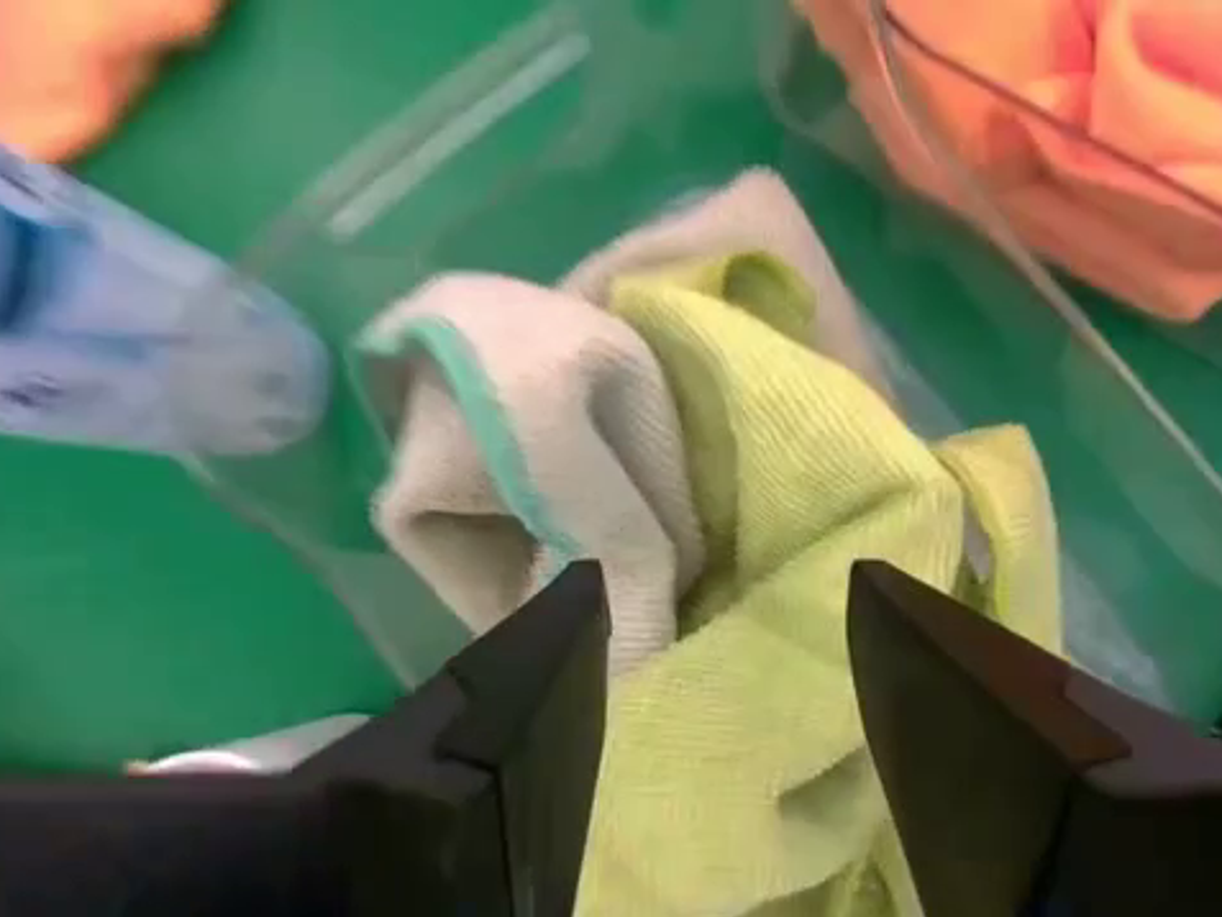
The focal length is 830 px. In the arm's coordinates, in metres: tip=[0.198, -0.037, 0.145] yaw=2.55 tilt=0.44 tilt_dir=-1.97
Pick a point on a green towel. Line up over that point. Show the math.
Green towel: pixel (744, 831)
Where the gripper would land: (737, 570)
Error right in the image ≈ 0.001 m
Error up in the image ≈ -0.045 m
Image right, in the arm's axes = (cos(yaw), sin(yaw)) = (cos(2.55), sin(2.55)) = (-0.830, 0.558)
Image up, in the arm's axes = (-sin(yaw), cos(yaw)) = (-0.558, -0.830)
Move = error right × image right + error up × image up = 0.001 × (-0.830, 0.558) + (-0.045) × (-0.558, -0.830) = (0.024, 0.038) m
Goal = tip + move = (0.198, -0.037) + (0.024, 0.038) = (0.222, 0.001) m
Length of the move = √(0.024² + 0.038²) = 0.045 m
Lined up to begin with (within 0.02 m)? 0.045 ≥ 0.02, so no
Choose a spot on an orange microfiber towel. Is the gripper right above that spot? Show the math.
Orange microfiber towel: pixel (37, 65)
Where the gripper would land: (737, 570)
Error right in the image ≈ -0.222 m
Error up in the image ≈ 0.155 m
Image right, in the arm's axes = (cos(yaw), sin(yaw)) = (cos(2.55), sin(2.55)) = (-0.830, 0.558)
Image up, in the arm's axes = (-sin(yaw), cos(yaw)) = (-0.558, -0.830)
Move = error right × image right + error up × image up = -0.222 × (-0.830, 0.558) + 0.155 × (-0.558, -0.830) = (0.098, -0.253) m
Goal = tip + move = (0.198, -0.037) + (0.098, -0.253) = (0.296, -0.290) m
Length of the move = √(0.098² + (-0.253)²) = 0.271 m
Lined up (within 0.02 m)? 0.271 ≥ 0.02, so no
